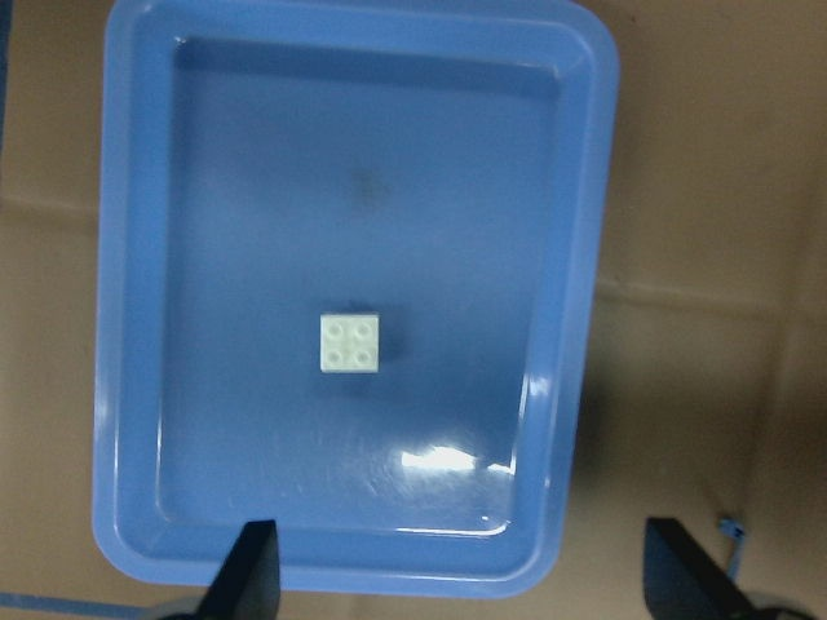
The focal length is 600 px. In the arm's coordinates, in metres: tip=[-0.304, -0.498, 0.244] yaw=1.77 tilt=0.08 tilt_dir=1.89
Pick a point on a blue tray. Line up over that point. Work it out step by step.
Blue tray: pixel (394, 162)
Going straight down, the gripper lands at: (411, 371)
Offset right in the picture: about -0.007 m
Offset up in the picture: about 0.126 m
Picture right, in the arm's axes = (cos(yaw), sin(yaw)) = (cos(1.77), sin(1.77)) = (-0.198, 0.980)
Picture up, in the arm's axes = (-sin(yaw), cos(yaw)) = (-0.980, -0.198)
Move = offset right * picture right + offset up * picture up = -0.007 * (-0.198, 0.980) + 0.126 * (-0.980, -0.198) = (-0.122, -0.032) m
Goal = tip + move = (-0.304, -0.498) + (-0.122, -0.032) = (-0.426, -0.530) m
Length of the move = sqrt((-0.122)^2 + (-0.032)^2) = 0.126 m
Lined up before moving (within 0.02 m)? 0.126 >= 0.02, so no
